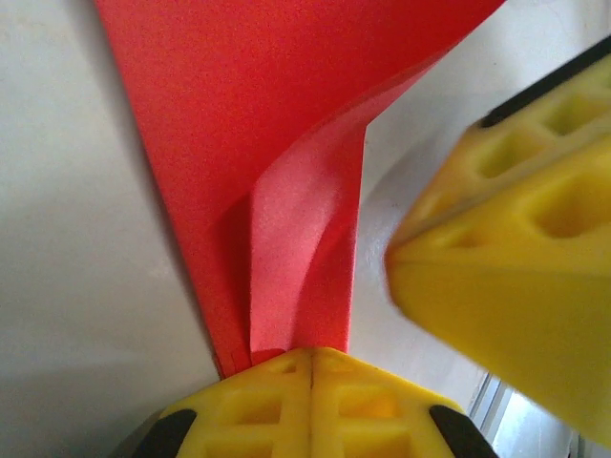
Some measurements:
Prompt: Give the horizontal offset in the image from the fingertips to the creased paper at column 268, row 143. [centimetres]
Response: 0.9 cm to the left

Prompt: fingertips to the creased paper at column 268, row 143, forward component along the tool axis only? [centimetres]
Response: 0.5 cm

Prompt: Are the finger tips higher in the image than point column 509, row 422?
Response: yes

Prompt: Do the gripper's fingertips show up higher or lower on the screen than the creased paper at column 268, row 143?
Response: lower

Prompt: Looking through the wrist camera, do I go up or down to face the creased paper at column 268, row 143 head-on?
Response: up

